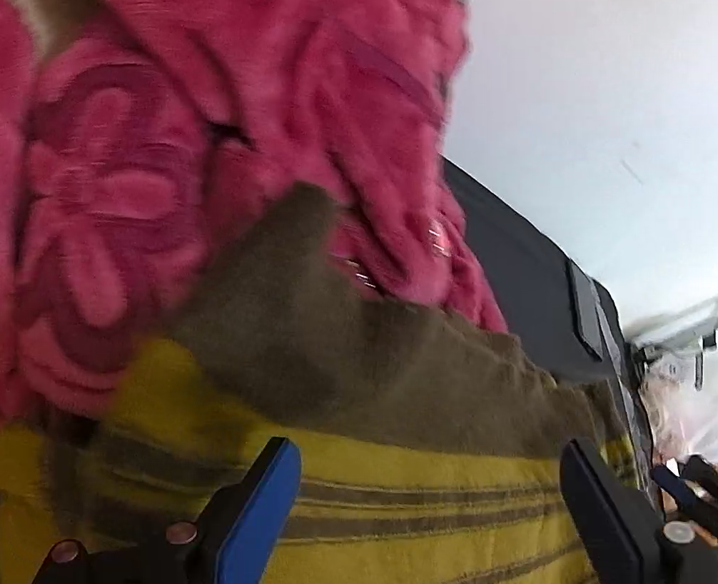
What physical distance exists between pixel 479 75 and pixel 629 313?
2.667 ft

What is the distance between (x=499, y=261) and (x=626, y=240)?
316 mm

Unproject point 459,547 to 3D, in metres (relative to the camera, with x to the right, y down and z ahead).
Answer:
(0.051, 0.140, 0.204)

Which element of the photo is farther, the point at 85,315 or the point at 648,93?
the point at 648,93

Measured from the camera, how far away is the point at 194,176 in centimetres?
13.4

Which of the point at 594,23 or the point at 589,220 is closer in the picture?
the point at 594,23

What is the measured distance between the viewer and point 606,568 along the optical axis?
0.066m

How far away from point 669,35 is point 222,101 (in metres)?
0.410

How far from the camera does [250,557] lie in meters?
0.077

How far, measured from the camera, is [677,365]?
90.6cm

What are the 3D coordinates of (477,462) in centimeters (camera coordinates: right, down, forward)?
(6.9, 10.2, 23.9)

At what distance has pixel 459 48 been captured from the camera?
24.4cm

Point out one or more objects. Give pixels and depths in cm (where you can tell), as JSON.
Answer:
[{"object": "wide brown band", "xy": [368, 362]}, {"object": "plastic bag", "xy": [701, 370], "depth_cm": 85.1}, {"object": "dark cover", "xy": [532, 270], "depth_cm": 53.0}]

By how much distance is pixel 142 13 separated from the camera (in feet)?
0.371

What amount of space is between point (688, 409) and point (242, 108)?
1171 millimetres

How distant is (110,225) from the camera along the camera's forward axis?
10.9 centimetres

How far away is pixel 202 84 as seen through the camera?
0.128 m

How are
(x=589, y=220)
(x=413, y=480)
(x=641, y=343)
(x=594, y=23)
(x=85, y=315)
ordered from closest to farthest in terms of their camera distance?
(x=85, y=315) → (x=413, y=480) → (x=594, y=23) → (x=589, y=220) → (x=641, y=343)
